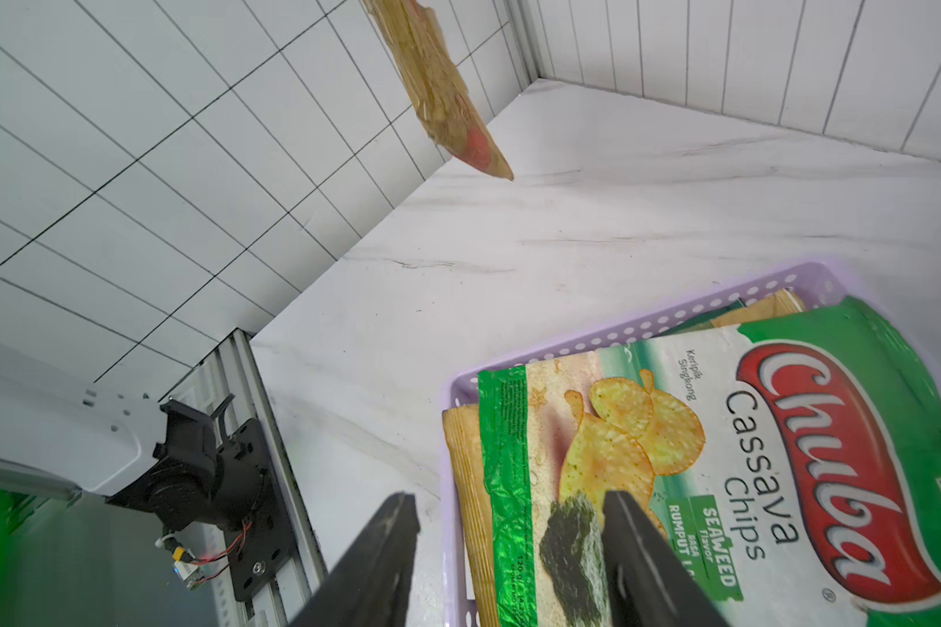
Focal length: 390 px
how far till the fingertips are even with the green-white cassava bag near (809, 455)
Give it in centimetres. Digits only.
11.1

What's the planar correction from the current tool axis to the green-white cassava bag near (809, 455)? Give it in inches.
right by 7.2, down by 4.1

